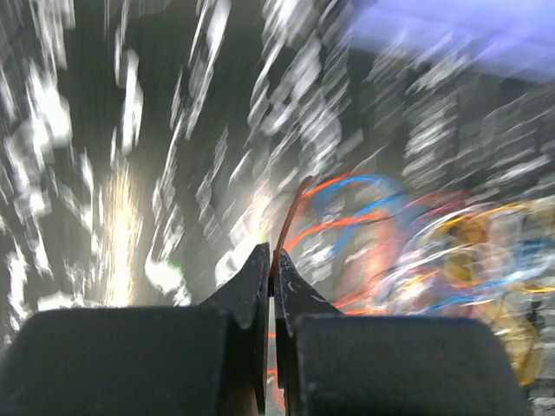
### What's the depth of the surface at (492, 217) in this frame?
33.2cm

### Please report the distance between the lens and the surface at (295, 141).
27.7cm

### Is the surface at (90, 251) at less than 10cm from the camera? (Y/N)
N

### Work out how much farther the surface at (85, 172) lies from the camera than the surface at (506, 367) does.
21.3cm

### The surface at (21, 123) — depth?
23.2cm

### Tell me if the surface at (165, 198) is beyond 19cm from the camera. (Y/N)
Y

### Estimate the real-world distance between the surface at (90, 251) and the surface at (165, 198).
6.8cm

